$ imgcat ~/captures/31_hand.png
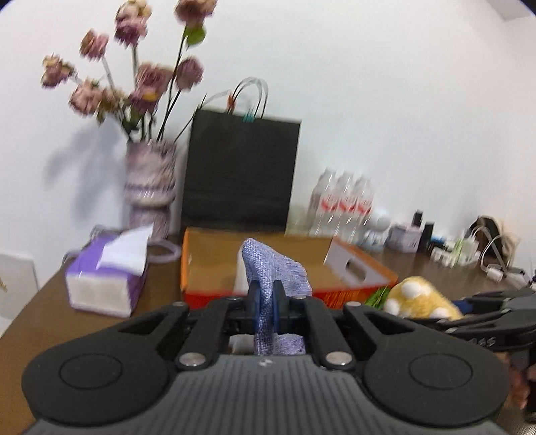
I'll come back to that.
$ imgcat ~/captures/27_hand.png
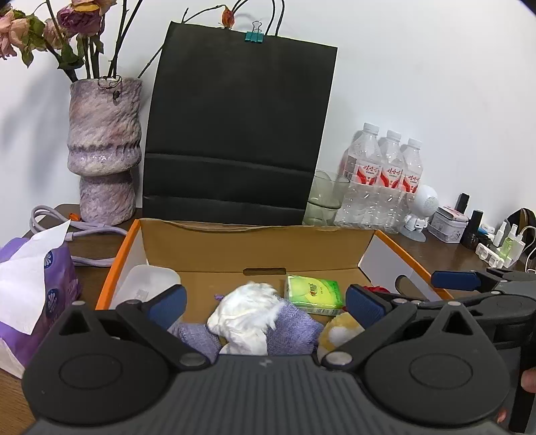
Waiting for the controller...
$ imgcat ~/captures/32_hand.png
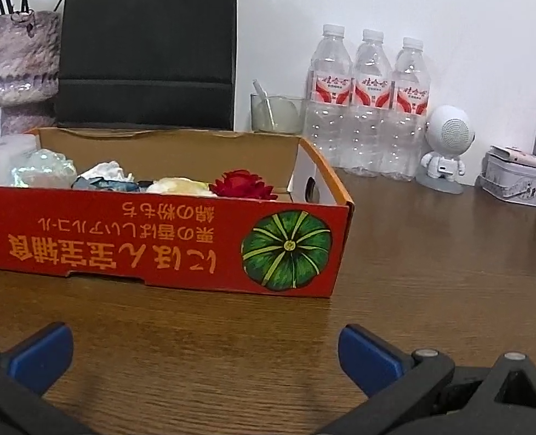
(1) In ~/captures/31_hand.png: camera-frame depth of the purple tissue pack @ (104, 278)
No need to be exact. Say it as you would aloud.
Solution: Twenty-seven centimetres.
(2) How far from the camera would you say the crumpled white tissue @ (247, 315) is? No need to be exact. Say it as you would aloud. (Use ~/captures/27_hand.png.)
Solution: Twenty centimetres.
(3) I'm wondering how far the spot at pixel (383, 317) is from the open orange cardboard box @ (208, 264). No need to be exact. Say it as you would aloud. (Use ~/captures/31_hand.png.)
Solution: Forty-four centimetres.
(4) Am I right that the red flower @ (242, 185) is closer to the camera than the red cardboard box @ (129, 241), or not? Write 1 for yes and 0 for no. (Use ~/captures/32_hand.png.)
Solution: 0
